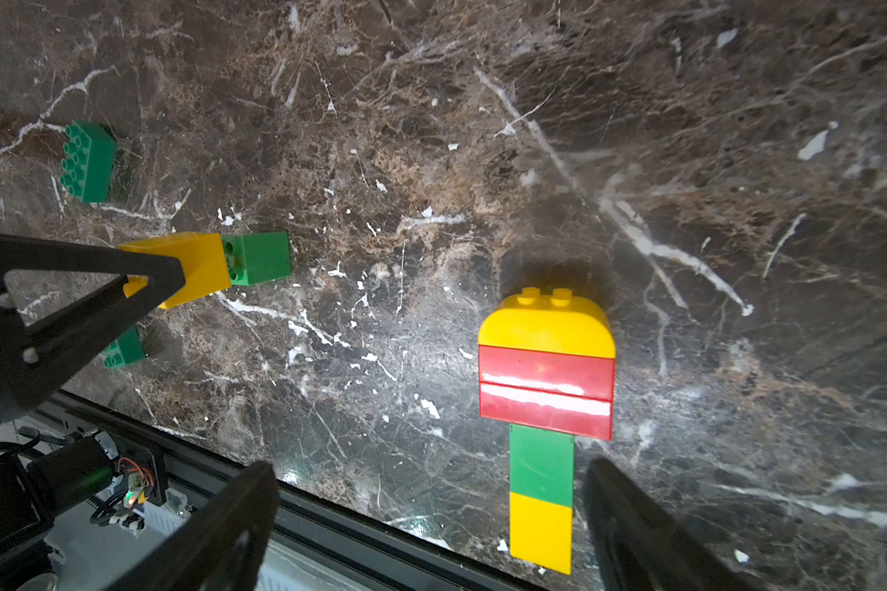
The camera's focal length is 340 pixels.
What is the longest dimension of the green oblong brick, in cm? 7.1 cm
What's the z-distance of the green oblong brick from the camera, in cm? 31.7 cm
